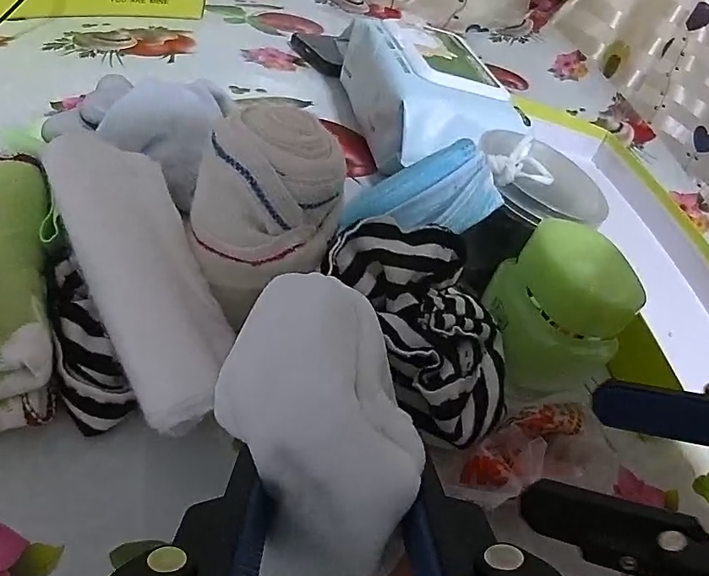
Does the white sock seen at column 324, row 429 appear deeper in the image than the rolled grey sock seen at column 269, row 201?
no
Does the green lidded container seen at column 573, row 302 appear deeper in the image than the wet-wipe pack seen at column 417, row 91?
no
Does the point at column 486, row 108 appear deeper in the image than the folded white cloth seen at column 142, row 277?
yes
